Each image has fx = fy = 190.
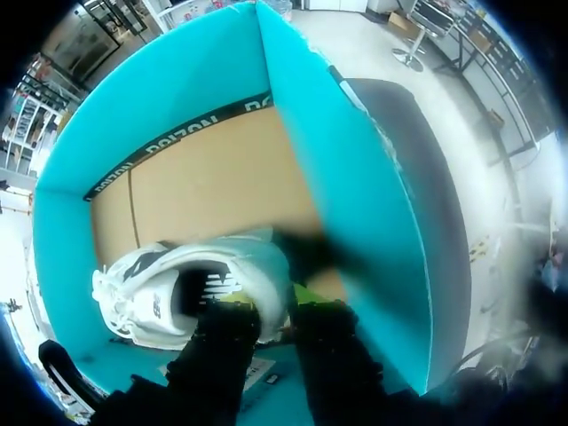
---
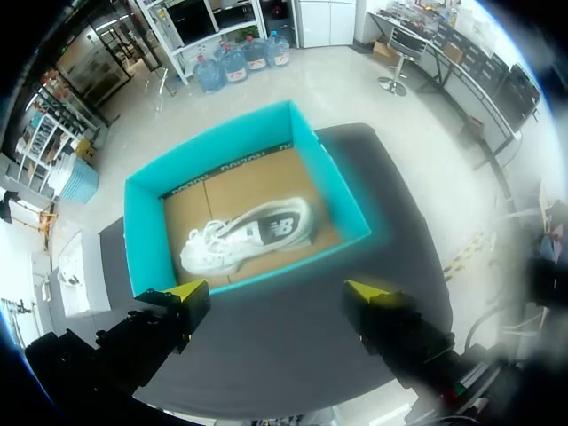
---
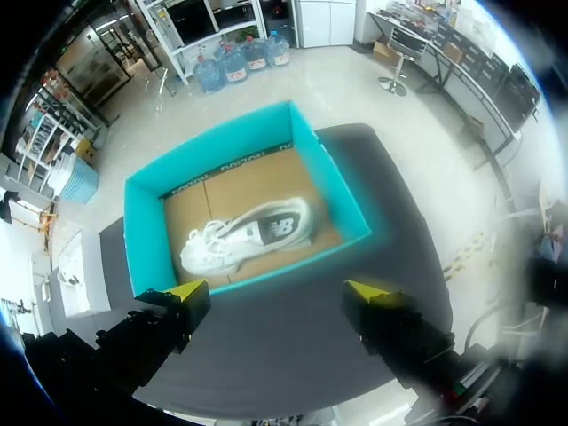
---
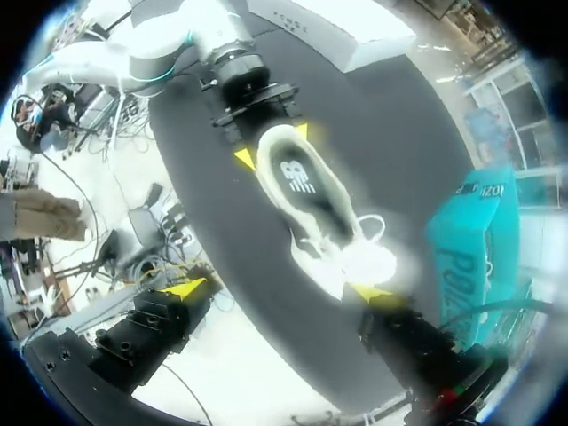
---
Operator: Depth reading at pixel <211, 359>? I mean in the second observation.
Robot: 33 centimeters
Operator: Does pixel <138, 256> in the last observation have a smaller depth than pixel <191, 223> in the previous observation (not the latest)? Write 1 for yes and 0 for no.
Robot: 0
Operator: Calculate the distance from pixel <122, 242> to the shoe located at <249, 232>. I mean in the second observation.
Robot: 49 centimeters
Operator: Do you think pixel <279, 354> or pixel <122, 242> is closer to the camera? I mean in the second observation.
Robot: pixel <279, 354>
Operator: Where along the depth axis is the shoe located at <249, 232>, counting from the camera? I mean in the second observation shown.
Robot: 31 centimeters
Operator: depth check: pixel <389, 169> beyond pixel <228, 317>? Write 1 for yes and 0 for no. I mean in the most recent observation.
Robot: 0
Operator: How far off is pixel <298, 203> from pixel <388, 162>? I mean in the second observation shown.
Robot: 31 centimeters
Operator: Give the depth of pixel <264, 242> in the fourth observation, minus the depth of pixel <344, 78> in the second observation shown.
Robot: -126 centimeters
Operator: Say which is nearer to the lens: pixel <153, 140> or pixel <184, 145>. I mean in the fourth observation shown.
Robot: pixel <184, 145>
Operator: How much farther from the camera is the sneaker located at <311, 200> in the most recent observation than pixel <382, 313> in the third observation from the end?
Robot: 20 centimeters
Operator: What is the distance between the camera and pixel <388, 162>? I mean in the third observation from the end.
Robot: 42 centimeters
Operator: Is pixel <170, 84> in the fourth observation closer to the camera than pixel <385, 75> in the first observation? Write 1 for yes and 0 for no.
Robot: 0
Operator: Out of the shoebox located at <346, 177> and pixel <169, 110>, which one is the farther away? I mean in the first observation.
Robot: pixel <169, 110>
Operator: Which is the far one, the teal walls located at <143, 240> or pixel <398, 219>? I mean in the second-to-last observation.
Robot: pixel <398, 219>
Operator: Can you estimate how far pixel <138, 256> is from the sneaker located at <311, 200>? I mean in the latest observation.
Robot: 100 centimeters
